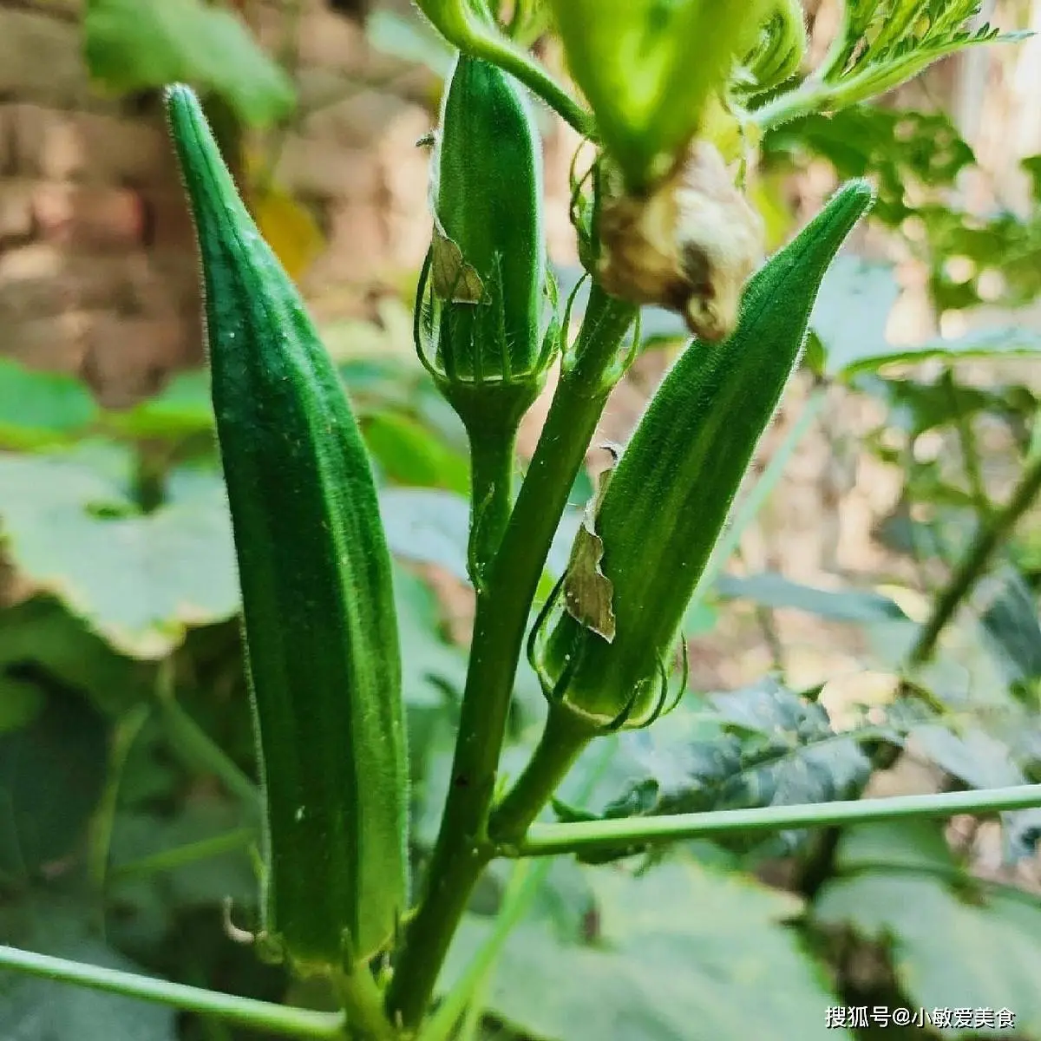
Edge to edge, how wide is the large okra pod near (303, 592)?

21 millimeters.

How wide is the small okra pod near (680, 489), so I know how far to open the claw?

16 millimeters.

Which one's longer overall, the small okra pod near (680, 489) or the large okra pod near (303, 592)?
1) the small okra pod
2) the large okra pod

2

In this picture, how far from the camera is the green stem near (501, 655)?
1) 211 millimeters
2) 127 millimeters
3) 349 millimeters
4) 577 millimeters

1

